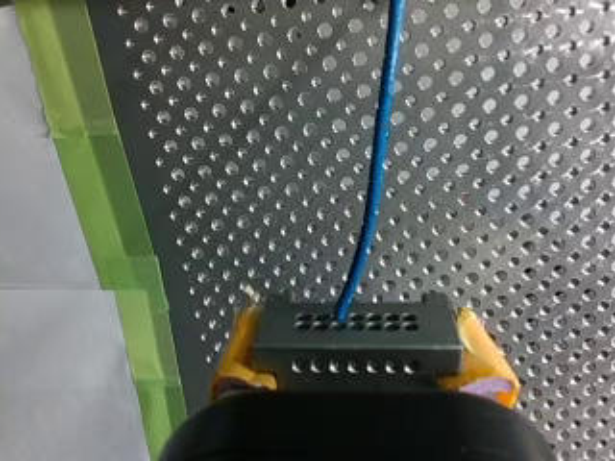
Measured from the camera, the surface at <273, 133> is 40.1 centimeters away.
From the viewpoint of this photo, the surface at <406, 141> is 38.8 centimeters away.
The distance from the camera to the surface at <4, 256> exceeds that to the surface at <462, 189> by 8.1 centimeters.
The photo places the surface at <481, 304> at a depth of 41.6 centimeters.
The camera depth at the surface at <339, 131> is 39.3 centimeters.
The z-distance from the camera to the surface at <93, 241> is 45.2 centimeters.
